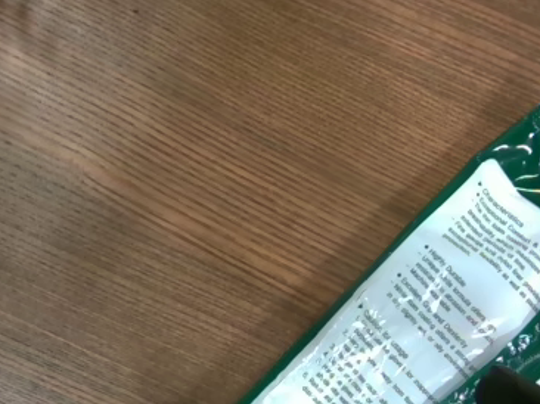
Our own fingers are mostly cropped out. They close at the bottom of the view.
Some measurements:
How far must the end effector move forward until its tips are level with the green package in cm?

8.1

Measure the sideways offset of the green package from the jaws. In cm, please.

right by 11.7

